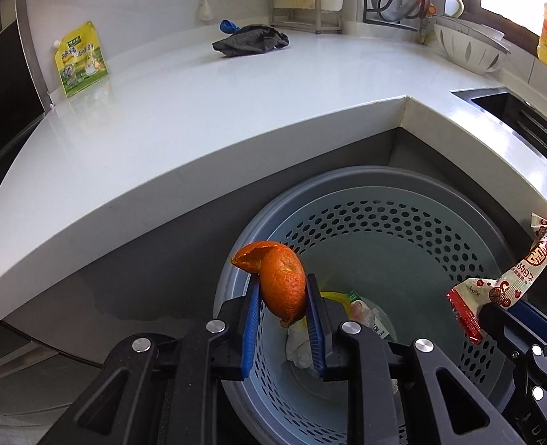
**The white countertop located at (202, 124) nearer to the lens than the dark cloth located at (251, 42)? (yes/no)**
Yes.

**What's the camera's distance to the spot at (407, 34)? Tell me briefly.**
I'd say 47.0 cm.

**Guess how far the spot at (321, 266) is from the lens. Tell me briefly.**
Around 31.1 cm.

